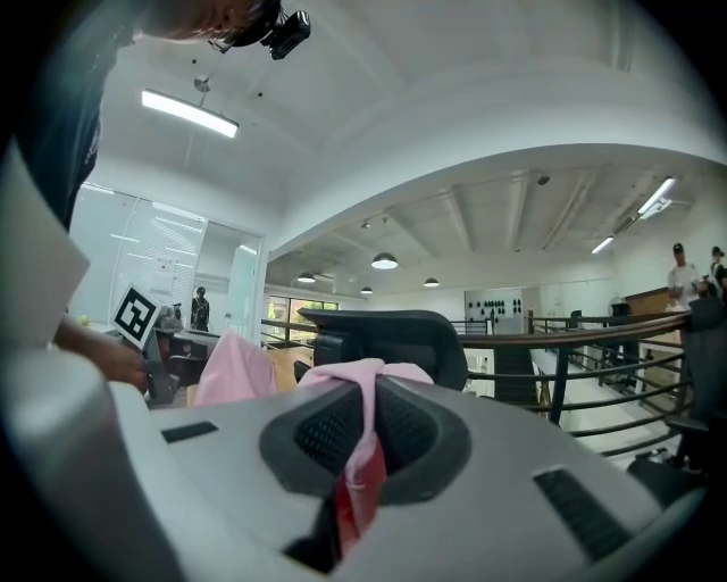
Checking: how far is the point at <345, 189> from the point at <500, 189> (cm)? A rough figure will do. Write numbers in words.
Three hundred forty-eight centimetres
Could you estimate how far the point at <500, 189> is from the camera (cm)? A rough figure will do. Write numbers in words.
Two hundred eighty-nine centimetres
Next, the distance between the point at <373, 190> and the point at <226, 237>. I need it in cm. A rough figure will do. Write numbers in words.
Two hundred fifty-six centimetres
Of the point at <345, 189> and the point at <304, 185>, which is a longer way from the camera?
The point at <304, 185>
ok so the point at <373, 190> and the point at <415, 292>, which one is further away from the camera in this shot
The point at <415, 292>
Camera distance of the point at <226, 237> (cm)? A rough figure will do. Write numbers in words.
Two hundred thirty-one centimetres
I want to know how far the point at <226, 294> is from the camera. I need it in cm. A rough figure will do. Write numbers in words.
Two hundred thirty-five centimetres
